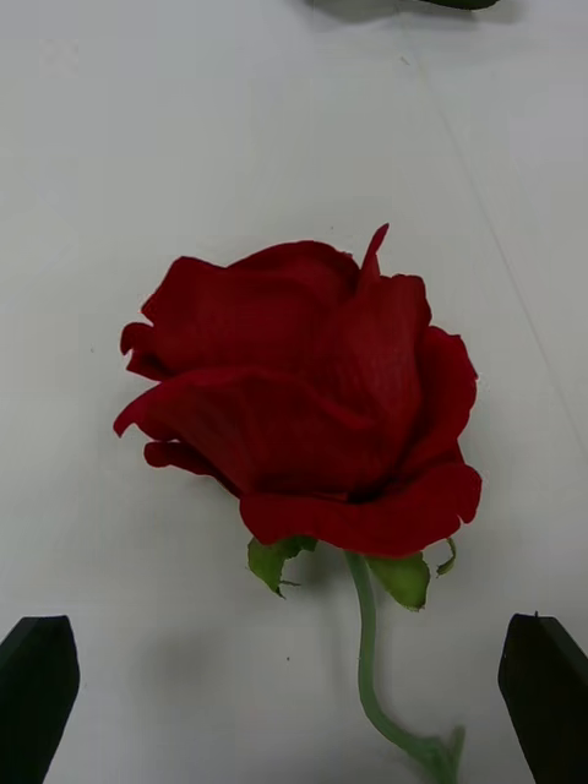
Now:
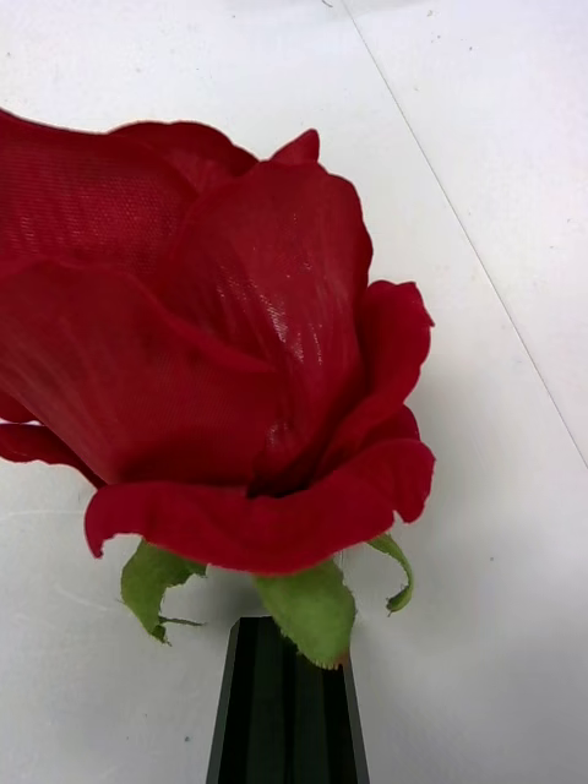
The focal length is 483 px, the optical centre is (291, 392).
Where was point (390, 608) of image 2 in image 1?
[439, 572]
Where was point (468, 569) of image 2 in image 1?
[497, 545]
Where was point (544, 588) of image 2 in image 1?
[553, 563]
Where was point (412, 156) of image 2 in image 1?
[469, 207]
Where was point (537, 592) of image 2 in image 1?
[547, 565]
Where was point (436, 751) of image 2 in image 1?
[467, 674]
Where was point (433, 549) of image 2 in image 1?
[471, 530]
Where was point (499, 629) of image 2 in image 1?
[517, 590]
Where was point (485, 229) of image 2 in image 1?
[526, 275]
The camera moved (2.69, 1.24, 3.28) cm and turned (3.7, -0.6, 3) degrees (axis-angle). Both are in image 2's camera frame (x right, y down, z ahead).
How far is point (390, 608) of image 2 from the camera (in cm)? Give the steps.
Match in image 1: (439, 572)
Lens distortion: small
Without the rotation = (439, 572) rotated by (-3.7, 0.6, -3) degrees = (459, 601)
Disparity in x = 459 - 390 = 69 px
Pixels from centre = 459 - 291 = 168 px
Depth = (focal length * move right - pixels from centre * move ahead) / disparity = (483 * 2.69 - 168 * 3.28) / 69 = (1299.27 - 551.04) / 69 = 748.23 / 69 = 10.8 cm
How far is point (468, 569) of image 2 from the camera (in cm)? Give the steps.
Match in image 1: (497, 545)
Lens distortion: small
Without the rotation = (497, 545) rotated by (-3.7, 0.6, -3) degrees = (516, 569)
Disparity in x = 516 - 468 = 48 px
Pixels from centre = 516 - 291 = 225 px
Depth = (focal length * move right - pixels from centre * move ahead) / disparity = (483 * 2.69 - 225 * 3.28) / 48 = (1299.27 - 738) / 48 = 561.27 / 48 = 11.7 cm
